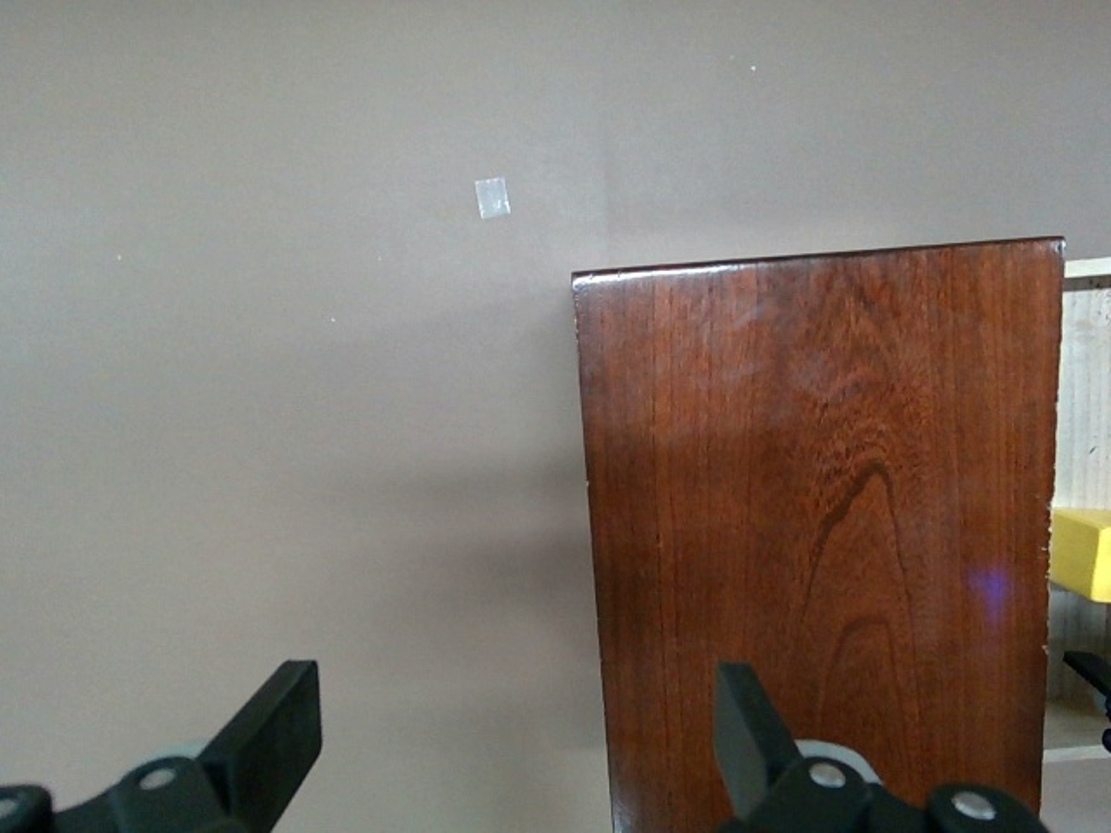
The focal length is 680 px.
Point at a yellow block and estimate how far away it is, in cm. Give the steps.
Position in the image: (1082, 530)
Edge pixels: (1080, 509), (1080, 594)
Apparent size = 594 - 509 = 85 px
Physical size ≈ 5.5 cm
Depth = focal length · physical size / apparent size = 680 · 5.5 / 85 = 44.0 cm
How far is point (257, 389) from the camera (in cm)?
56.6
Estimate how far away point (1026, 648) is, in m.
0.38
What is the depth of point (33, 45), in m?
0.52
